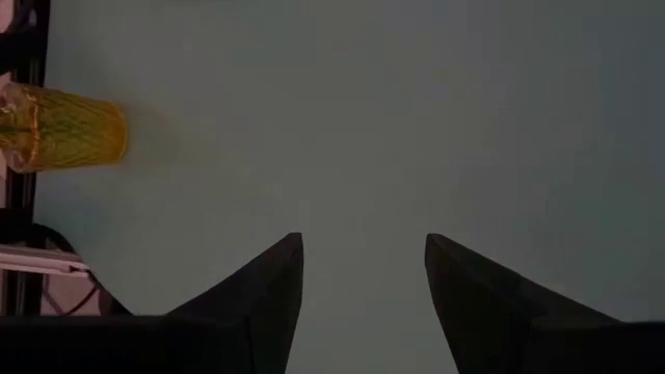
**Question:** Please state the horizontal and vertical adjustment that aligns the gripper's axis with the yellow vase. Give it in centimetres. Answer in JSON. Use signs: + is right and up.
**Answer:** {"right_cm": -22.9, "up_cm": 0.6}

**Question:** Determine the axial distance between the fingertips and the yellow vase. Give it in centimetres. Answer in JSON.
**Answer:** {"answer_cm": 17.1}

